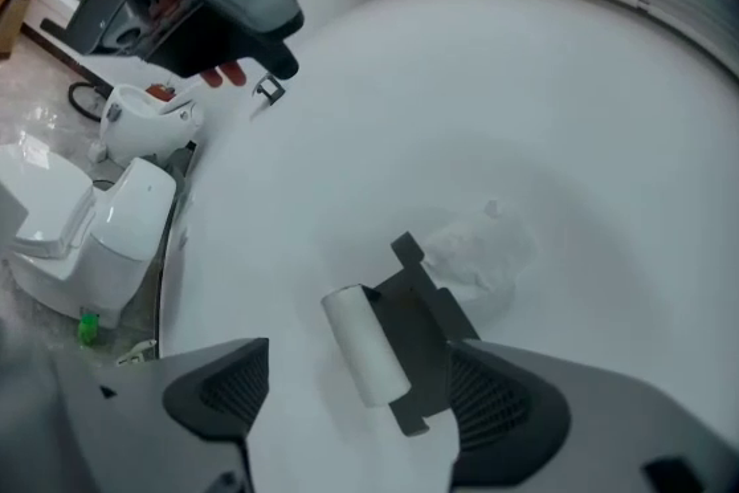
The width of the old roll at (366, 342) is 3.7 cm.
